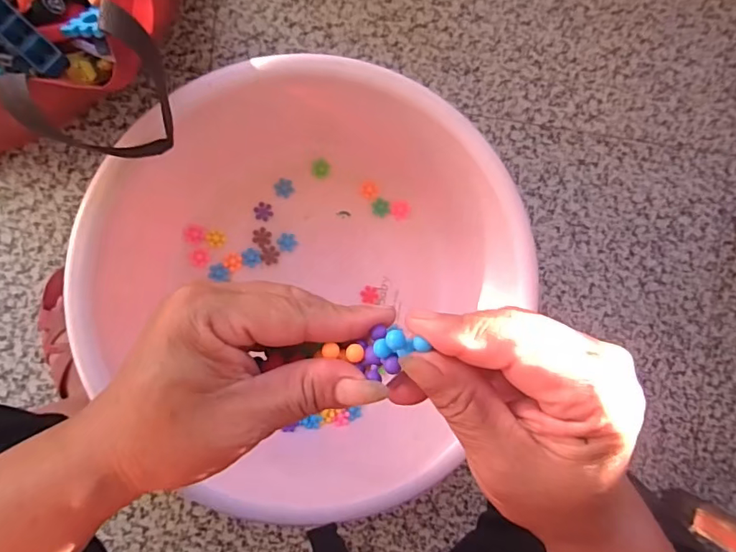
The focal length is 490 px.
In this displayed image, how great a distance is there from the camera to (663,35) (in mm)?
751

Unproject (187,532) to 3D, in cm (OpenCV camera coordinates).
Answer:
(-24.9, 35.4, 67.4)

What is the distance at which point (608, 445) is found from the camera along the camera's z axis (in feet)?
0.55

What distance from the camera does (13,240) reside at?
632mm

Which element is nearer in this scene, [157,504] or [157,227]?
[157,227]

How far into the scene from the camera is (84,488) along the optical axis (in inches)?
7.10

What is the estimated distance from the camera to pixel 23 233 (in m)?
0.63

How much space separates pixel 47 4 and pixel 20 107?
0.12 meters

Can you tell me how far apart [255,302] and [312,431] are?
20.80 inches

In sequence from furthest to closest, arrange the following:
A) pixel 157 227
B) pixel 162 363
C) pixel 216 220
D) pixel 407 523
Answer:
pixel 407 523
pixel 216 220
pixel 157 227
pixel 162 363

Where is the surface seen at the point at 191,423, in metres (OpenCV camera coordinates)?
(-0.063, 0.053, 0.176)

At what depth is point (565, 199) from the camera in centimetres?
73.1

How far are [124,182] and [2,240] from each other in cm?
25.0

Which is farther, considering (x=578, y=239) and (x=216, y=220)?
(x=578, y=239)

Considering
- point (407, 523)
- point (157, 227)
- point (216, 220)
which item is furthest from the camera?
point (407, 523)

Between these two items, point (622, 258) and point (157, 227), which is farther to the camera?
point (622, 258)

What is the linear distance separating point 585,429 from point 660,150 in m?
0.74

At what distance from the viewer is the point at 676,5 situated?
0.76 m

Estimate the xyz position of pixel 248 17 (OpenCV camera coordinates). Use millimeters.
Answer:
(-162, -349, 661)

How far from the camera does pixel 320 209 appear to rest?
2.254 feet

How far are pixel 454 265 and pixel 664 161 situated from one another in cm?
39.1

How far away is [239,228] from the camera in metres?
0.66

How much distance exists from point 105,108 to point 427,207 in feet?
1.45
